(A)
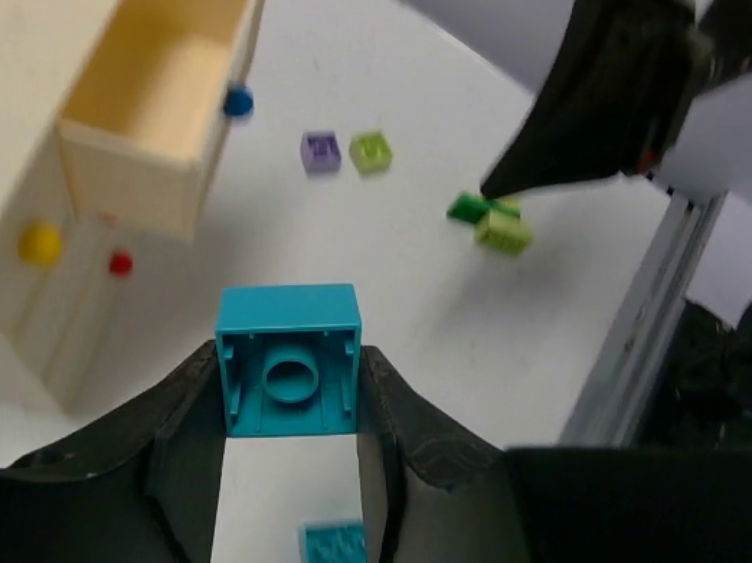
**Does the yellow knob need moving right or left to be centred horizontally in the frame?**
right

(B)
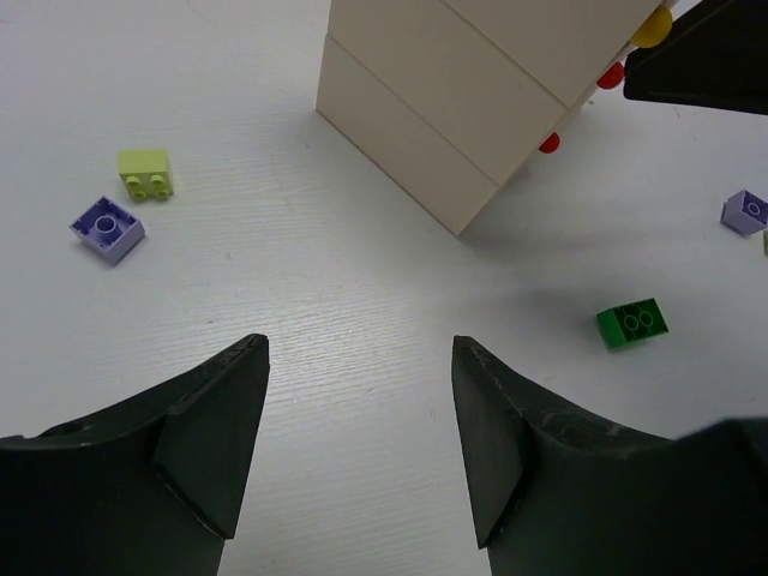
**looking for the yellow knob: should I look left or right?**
right

